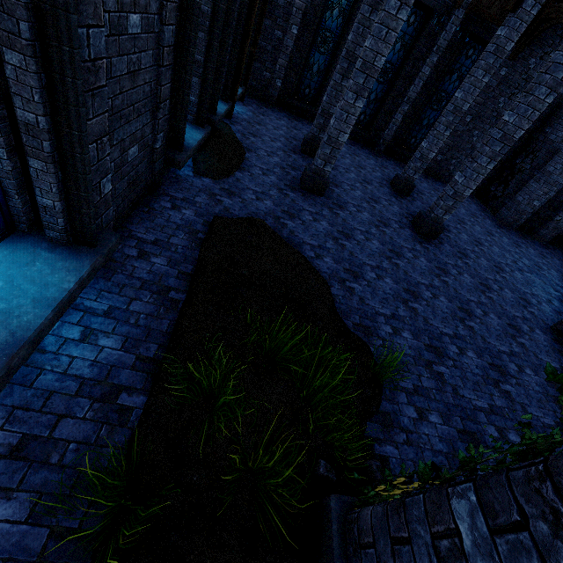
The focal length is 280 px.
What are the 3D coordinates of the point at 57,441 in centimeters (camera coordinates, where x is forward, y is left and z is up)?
(247, 197, -140)

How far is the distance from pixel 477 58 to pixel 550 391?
46.5ft

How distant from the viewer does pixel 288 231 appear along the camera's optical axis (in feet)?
20.5

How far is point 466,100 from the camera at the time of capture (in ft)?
29.8

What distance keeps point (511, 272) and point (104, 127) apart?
1182cm

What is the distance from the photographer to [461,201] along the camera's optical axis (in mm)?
8180

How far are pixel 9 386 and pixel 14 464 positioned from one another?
71cm

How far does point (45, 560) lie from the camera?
6.59 feet

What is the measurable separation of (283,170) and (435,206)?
187 inches

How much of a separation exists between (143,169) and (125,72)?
5.32ft

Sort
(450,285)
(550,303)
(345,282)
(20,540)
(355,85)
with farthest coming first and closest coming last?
(550,303), (450,285), (355,85), (345,282), (20,540)

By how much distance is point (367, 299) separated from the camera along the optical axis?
555cm

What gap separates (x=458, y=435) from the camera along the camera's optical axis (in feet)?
13.3

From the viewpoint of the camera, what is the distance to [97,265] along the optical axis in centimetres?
323

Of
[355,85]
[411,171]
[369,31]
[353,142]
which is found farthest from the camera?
[353,142]

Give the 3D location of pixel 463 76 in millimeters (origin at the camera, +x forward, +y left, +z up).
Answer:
(12820, -8273, 9355)

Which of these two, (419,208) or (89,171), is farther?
(419,208)

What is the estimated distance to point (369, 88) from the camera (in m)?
6.45

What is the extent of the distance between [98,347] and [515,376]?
7150 mm

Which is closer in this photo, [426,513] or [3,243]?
[426,513]

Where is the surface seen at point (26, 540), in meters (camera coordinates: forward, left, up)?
(2.04, 1.85, -1.88)

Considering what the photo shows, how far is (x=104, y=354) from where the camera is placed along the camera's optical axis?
3105mm

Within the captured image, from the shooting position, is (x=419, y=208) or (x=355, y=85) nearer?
(x=355, y=85)
